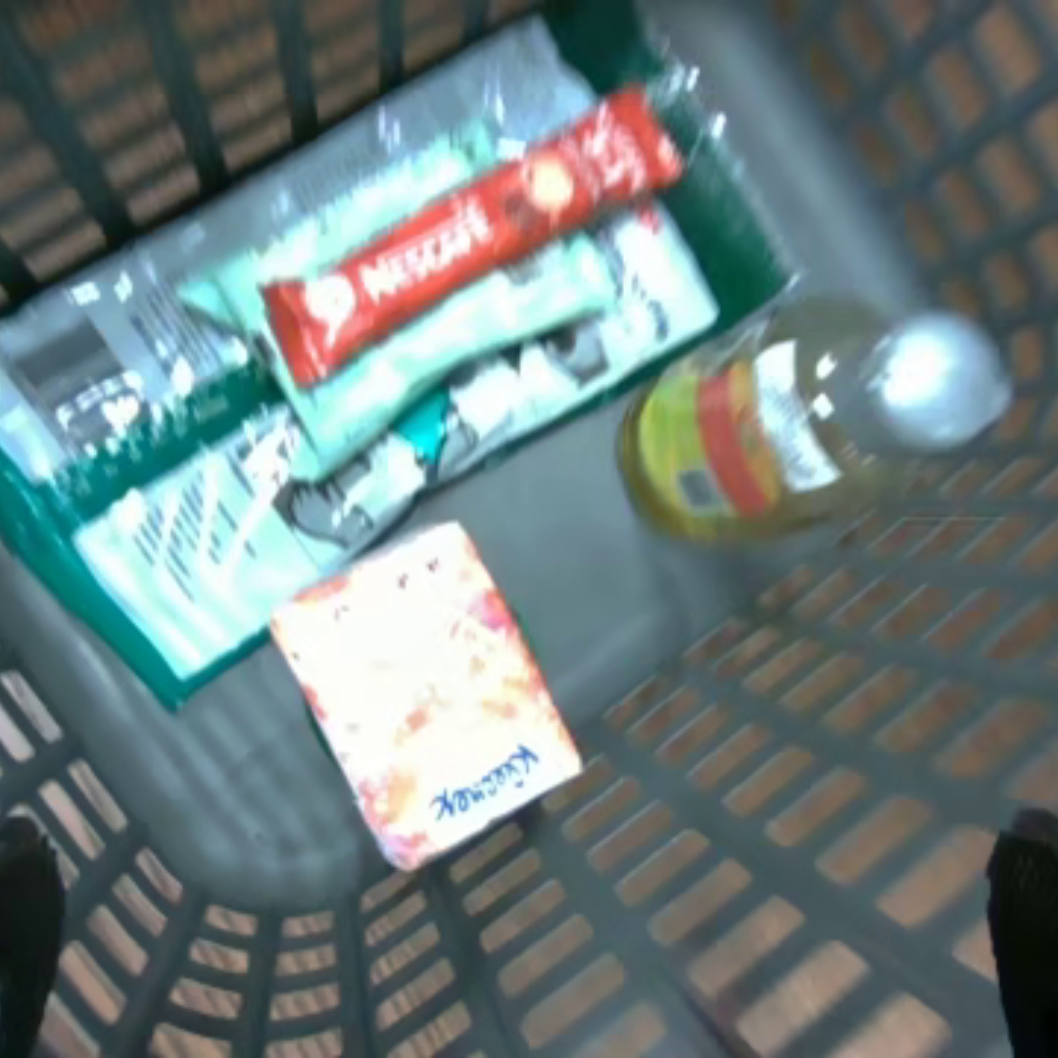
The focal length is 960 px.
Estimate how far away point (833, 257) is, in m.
0.379
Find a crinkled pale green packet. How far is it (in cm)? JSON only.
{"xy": [545, 292], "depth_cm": 32.0}
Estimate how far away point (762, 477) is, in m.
0.258
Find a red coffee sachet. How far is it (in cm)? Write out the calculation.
Pixel: (603, 163)
Opposite edges: (276, 342), (663, 130)
Size in pixels = √((663 - 276)² + (342 - 130)²) = 441 px
Actual size ≈ 15.0 cm
Distance from the camera = focal length · actual size / size in pixels = 960 · 15.0 / 441 = 32.7 cm
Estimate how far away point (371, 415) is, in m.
0.309
